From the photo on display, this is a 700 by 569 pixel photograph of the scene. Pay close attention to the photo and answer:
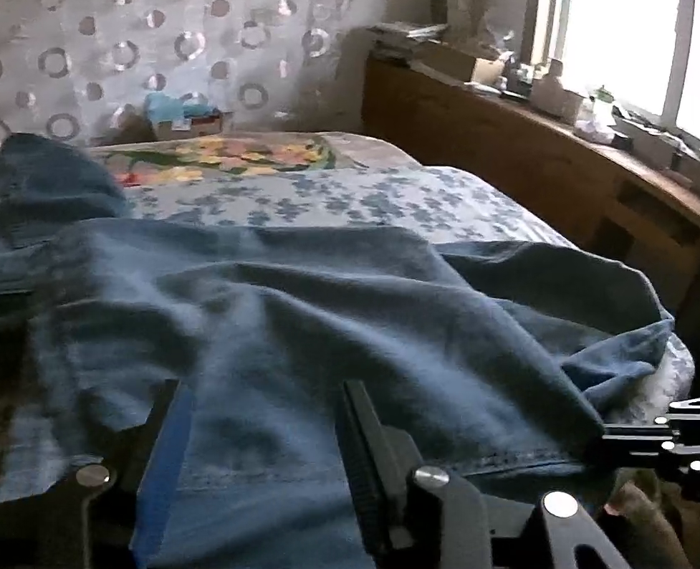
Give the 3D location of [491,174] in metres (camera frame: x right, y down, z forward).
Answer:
(0.579, -0.433, 1.701)

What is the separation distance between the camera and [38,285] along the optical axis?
0.646ft

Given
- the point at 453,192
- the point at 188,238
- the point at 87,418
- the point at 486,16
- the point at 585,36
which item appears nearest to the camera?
the point at 87,418

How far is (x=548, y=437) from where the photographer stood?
234 millimetres

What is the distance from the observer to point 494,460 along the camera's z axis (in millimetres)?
216

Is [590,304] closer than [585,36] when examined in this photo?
Yes

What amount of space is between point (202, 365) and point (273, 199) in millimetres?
304

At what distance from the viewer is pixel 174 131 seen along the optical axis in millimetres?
1695

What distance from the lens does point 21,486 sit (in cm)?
12.9

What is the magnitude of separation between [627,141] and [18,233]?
71.18 inches

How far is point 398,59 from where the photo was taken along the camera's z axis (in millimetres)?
2033

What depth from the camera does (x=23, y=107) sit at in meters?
1.44

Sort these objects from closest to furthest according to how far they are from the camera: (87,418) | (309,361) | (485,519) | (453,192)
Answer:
(485,519)
(87,418)
(309,361)
(453,192)

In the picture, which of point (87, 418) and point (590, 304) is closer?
point (87, 418)

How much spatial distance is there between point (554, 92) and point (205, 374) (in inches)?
72.66

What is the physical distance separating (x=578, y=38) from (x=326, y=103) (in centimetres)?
132.3

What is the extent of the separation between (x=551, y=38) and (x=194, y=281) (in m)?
2.14

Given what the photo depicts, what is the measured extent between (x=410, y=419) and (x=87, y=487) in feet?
0.59

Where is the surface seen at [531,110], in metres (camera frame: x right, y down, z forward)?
(0.764, -0.689, 1.617)

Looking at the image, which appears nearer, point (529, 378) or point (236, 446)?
point (236, 446)

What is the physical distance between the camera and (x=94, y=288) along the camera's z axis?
0.20m

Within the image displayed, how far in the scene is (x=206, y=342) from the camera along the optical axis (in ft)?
0.71

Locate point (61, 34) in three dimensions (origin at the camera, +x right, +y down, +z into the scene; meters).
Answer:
(-1.145, -1.077, 1.366)
